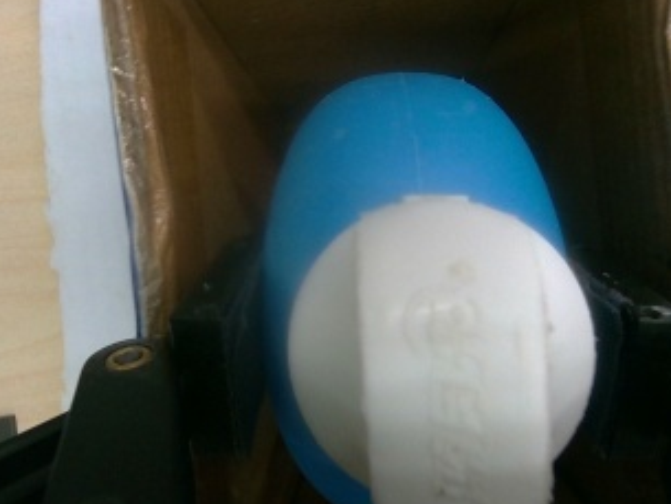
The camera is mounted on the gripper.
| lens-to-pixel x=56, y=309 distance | 27.6 cm |
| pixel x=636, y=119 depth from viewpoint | 9.1 cm |
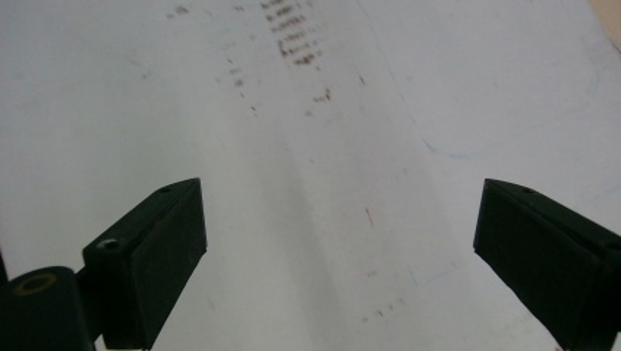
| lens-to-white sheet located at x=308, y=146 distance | 23.8 cm |
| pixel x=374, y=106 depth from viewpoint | 24.8 cm |
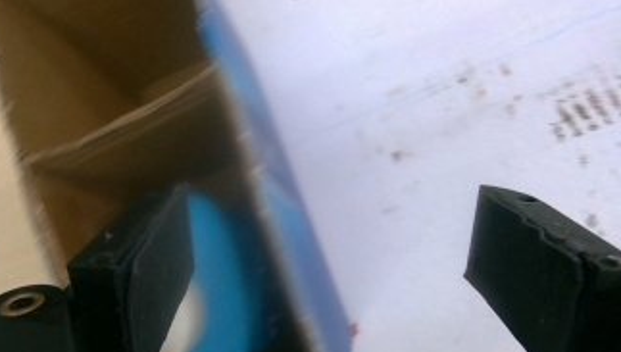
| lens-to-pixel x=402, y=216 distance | 31.7 cm |
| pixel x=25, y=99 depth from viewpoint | 19.3 cm |
